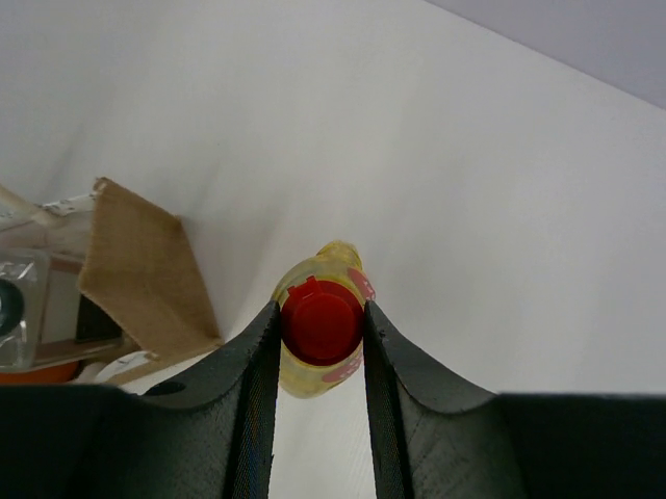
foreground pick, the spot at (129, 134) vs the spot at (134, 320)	spot at (134, 320)
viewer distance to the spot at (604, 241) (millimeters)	440
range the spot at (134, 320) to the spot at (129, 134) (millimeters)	244
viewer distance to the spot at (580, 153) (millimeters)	451
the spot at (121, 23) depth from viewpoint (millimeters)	438
